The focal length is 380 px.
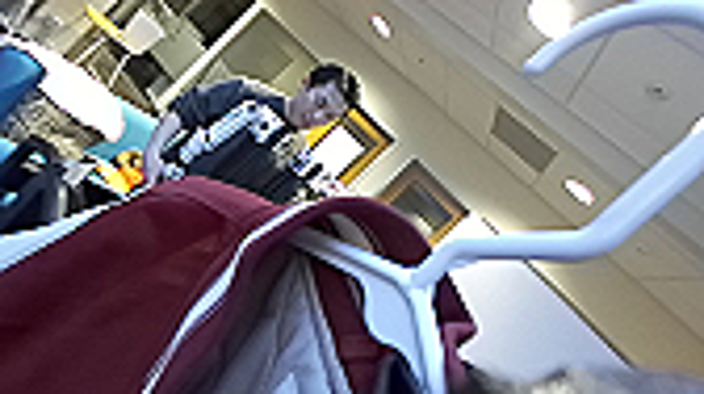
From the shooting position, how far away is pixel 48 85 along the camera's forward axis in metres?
1.538

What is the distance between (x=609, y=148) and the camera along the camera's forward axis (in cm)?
228.5

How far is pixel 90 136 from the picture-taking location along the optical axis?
5.507 feet

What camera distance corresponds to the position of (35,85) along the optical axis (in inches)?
59.00

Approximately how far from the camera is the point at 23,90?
1466 millimetres

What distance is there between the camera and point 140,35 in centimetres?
320.9

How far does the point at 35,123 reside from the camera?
153.3cm
